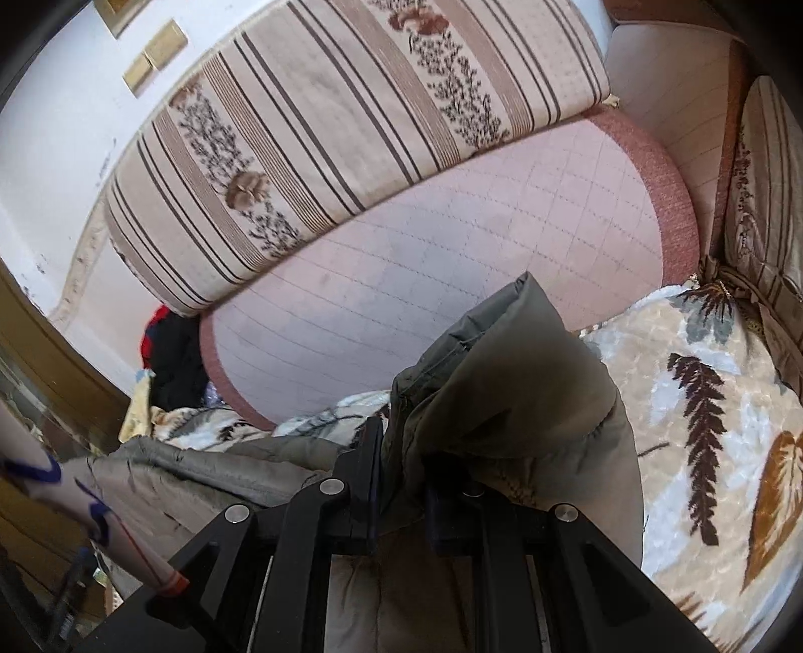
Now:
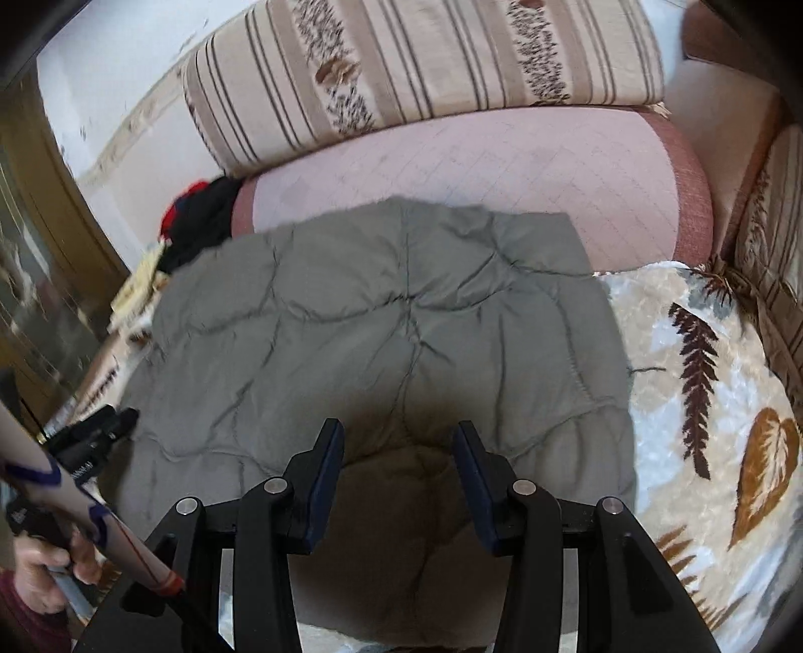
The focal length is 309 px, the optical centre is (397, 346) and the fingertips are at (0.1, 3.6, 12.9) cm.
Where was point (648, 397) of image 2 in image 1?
[651, 482]
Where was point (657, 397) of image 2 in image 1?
[661, 479]
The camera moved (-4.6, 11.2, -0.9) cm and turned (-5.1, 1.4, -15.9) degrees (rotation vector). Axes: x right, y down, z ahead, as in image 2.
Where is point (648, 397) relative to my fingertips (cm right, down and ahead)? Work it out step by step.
Match in image 1: (651, 482)
Lens distortion: too large to triangulate
Depth by eye ≈ 20.5 cm
Right of the camera ≈ 22.4 cm
Down from the camera ≈ 4.6 cm
Offset = (right, down, depth) - fingertips = (22.4, 4.6, 20.5) - (0.1, 3.6, 12.9) = (22.3, 1.0, 7.6) cm
Would the fingertips close on that exact spot? no
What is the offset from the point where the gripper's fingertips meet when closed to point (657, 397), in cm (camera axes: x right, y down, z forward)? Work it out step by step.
Match in image 1: (661, 479)
Lens distortion: too large to triangulate
Depth by eye ≈ 20.1 cm
Right of the camera ≈ 23.3 cm
Down from the camera ≈ 4.6 cm
Offset = (right, down, depth) - fingertips = (23.3, 4.6, 20.1) - (0.1, 3.6, 12.9) = (23.2, 1.0, 7.2) cm
Would the fingertips close on that exact spot? no
